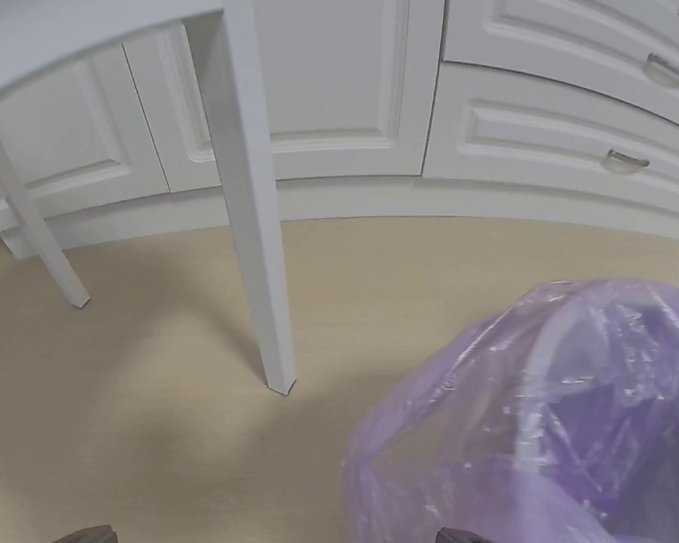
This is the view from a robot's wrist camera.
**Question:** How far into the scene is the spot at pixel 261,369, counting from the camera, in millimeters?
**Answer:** 395 millimeters

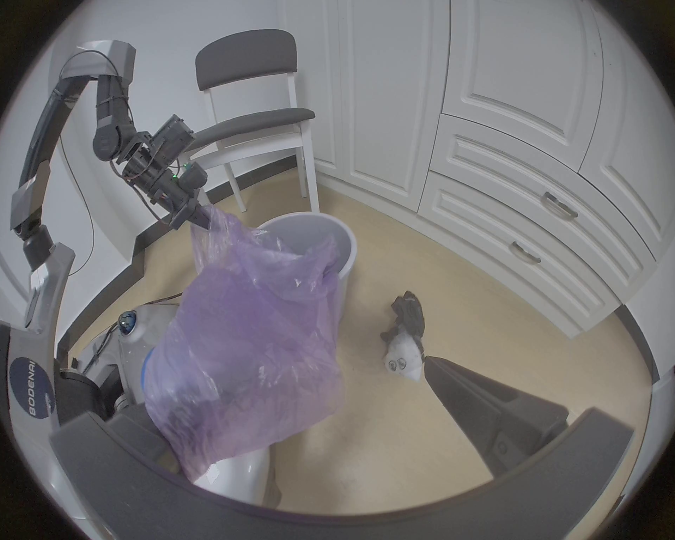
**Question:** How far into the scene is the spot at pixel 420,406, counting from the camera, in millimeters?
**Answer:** 332 millimeters

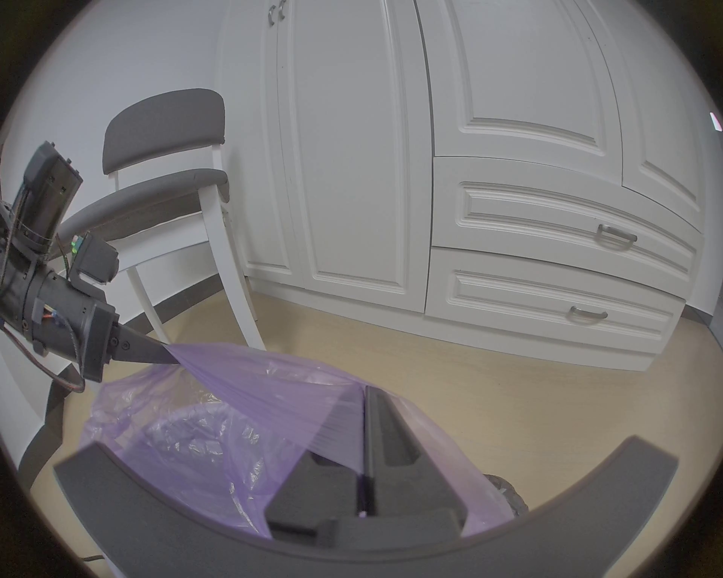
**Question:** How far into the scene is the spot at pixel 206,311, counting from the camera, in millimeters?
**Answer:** 725 millimeters

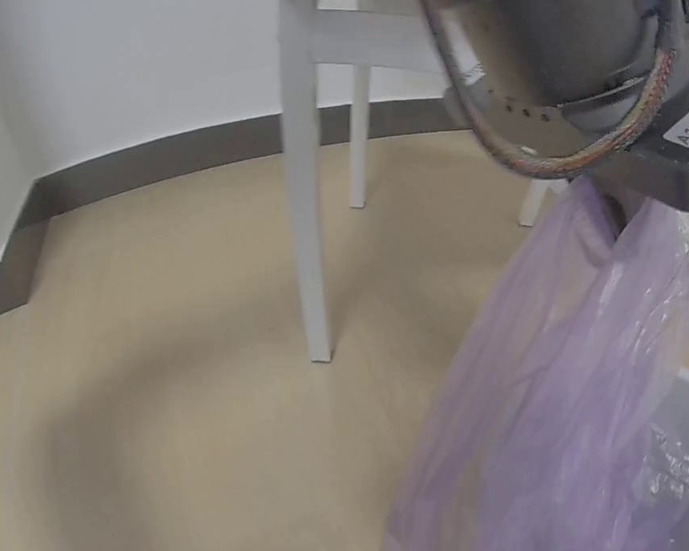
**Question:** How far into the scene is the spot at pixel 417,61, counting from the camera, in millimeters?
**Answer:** 292 millimeters

